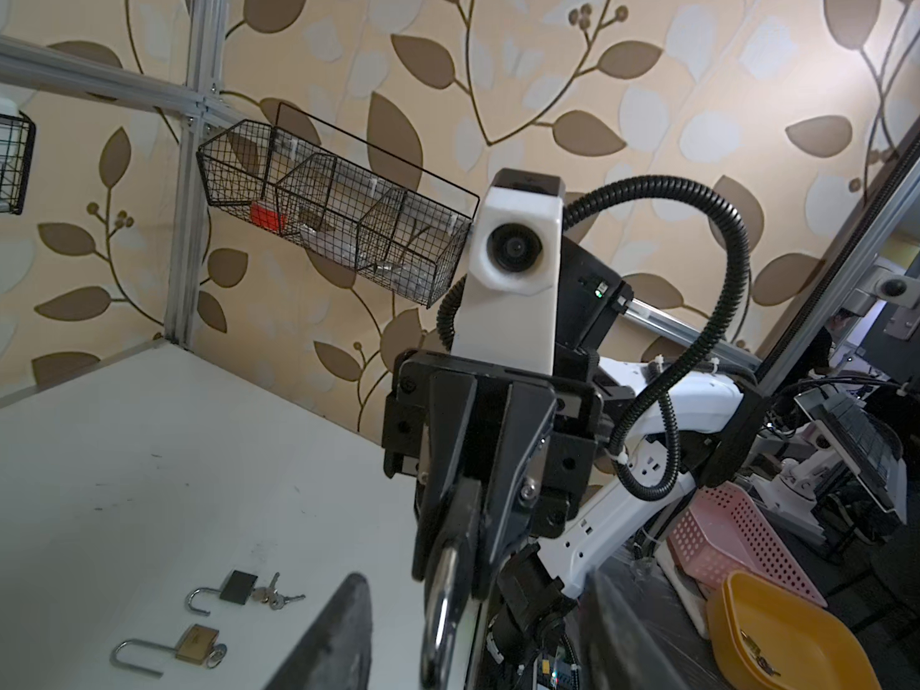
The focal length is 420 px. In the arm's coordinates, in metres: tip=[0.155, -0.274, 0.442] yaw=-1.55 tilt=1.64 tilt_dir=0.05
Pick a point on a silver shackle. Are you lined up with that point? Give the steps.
Silver shackle: pixel (440, 622)
Spot straight below the gripper: (465, 620)
Error right in the picture ≈ -0.006 m
Error up in the picture ≈ -0.002 m
Picture right, in the arm's axes = (cos(yaw), sin(yaw)) = (cos(-1.55), sin(-1.55)) = (0.021, -1.000)
Picture up, in the arm's axes = (-sin(yaw), cos(yaw)) = (1.000, 0.021)
Move = error right × picture right + error up × picture up = -0.006 × (0.021, -1.000) + (-0.002) × (1.000, 0.021) = (-0.002, 0.006) m
Target = tip + move = (0.155, -0.274) + (-0.002, 0.006) = (0.153, -0.268) m
Distance to move = √((-0.002)² + 0.006²) = 0.006 m
Lined up (within 0.02 m)? 0.006 < 0.02, so yes
